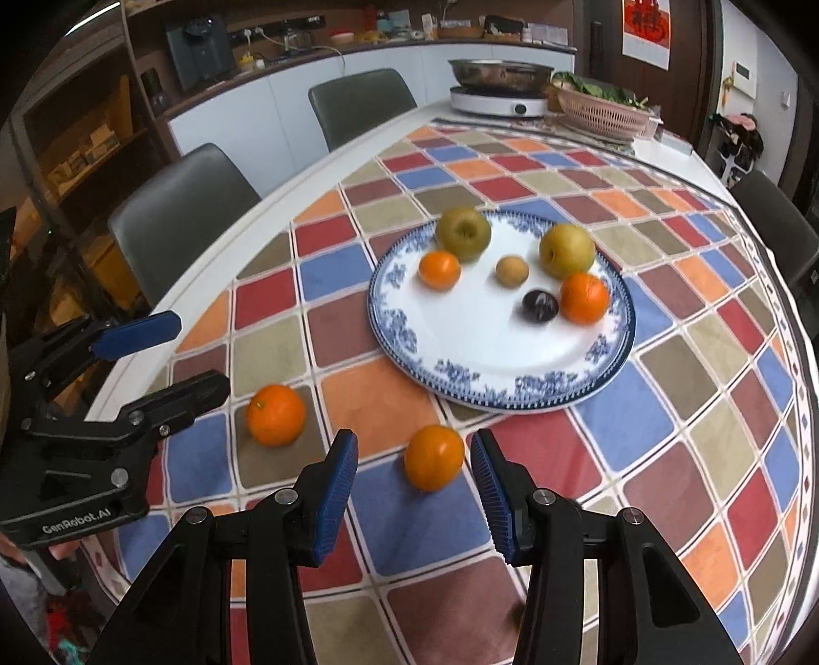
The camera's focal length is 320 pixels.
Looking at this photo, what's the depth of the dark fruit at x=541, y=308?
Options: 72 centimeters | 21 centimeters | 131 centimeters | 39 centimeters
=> 21 centimeters
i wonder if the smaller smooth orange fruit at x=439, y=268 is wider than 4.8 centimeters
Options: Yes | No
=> No
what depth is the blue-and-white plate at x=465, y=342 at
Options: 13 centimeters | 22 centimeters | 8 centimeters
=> 22 centimeters
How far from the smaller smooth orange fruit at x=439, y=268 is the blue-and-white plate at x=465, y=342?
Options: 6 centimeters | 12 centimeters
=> 6 centimeters
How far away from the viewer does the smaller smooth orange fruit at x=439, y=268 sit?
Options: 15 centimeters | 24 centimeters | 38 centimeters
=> 24 centimeters
